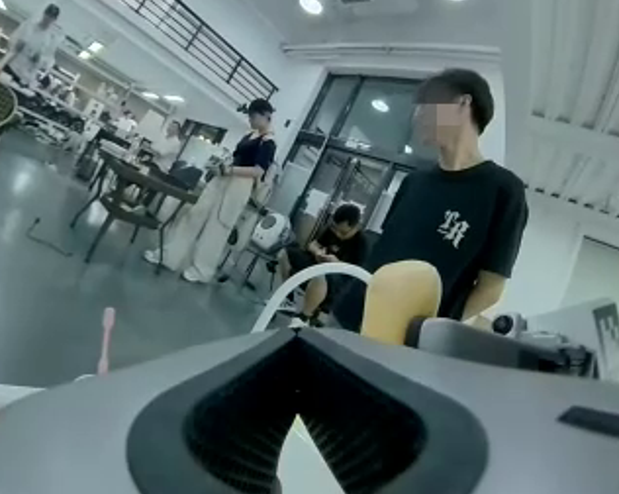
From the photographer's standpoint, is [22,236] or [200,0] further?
[200,0]

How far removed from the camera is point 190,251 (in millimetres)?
2272

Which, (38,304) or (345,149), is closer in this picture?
(38,304)

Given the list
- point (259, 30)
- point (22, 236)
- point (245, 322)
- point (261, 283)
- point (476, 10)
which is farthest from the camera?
point (259, 30)

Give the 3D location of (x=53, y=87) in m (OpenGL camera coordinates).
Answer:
(-4.640, 2.666, -3.753)

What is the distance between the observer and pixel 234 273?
9.616 ft

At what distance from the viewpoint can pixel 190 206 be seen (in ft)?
6.996

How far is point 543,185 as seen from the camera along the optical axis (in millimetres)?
3427

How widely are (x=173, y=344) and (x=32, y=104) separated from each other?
17.333ft

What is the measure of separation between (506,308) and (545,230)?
4.008 ft

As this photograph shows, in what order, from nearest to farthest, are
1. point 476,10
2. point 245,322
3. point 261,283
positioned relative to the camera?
point 245,322
point 261,283
point 476,10

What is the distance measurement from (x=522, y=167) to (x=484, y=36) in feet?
9.821

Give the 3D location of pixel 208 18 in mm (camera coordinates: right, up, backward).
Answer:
(-2079, 4632, -4744)

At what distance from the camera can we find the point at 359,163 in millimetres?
5515

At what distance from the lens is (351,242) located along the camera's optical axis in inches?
88.70

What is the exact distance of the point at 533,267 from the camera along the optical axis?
145.10 inches

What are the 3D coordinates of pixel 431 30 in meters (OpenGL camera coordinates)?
(2.387, 3.932, -4.413)

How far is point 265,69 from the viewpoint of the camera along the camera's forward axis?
618.7 centimetres

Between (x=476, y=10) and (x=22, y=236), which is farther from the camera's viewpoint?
(x=476, y=10)

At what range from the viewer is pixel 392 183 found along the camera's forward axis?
16.796 ft

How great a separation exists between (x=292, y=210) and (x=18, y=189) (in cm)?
478.0

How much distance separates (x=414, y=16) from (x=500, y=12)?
443.1 cm

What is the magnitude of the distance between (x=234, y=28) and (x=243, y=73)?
1.046 meters
